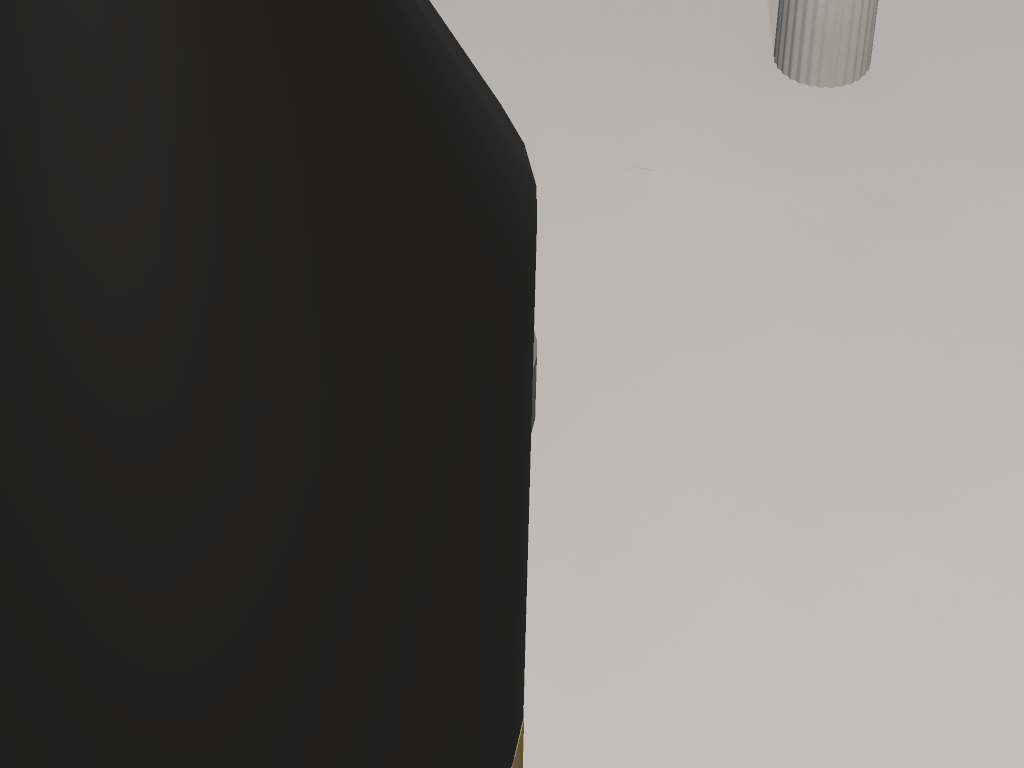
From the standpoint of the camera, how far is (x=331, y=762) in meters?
0.294

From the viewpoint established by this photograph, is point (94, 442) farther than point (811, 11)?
No

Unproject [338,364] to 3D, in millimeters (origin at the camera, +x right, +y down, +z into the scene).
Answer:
(-17, -2, 262)

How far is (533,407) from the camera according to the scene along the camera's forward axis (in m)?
0.602

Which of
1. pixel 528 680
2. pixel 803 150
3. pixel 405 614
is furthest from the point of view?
pixel 803 150

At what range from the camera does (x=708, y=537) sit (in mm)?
582

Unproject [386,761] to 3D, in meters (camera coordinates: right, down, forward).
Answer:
(-0.014, 0.041, 0.300)

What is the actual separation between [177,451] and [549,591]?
31.6 cm

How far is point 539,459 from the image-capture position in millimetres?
599

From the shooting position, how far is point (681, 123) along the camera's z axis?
69.1 cm

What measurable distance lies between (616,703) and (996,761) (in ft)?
0.248

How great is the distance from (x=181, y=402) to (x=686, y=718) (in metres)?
0.302

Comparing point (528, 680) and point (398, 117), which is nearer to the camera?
point (398, 117)

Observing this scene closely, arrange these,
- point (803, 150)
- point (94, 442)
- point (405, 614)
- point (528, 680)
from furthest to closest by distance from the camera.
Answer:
1. point (803, 150)
2. point (528, 680)
3. point (405, 614)
4. point (94, 442)

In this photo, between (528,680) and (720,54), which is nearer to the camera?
(528,680)

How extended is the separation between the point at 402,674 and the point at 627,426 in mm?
317

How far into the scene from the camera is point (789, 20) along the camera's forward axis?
27.38 inches

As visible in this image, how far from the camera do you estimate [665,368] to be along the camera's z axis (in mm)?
622

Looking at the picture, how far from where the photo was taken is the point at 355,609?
0.280 m

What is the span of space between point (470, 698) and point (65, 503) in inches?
2.64

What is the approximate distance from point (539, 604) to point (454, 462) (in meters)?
0.289

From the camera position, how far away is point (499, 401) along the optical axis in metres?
0.285

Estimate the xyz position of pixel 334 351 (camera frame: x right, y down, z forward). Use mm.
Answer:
(-17, -3, 262)
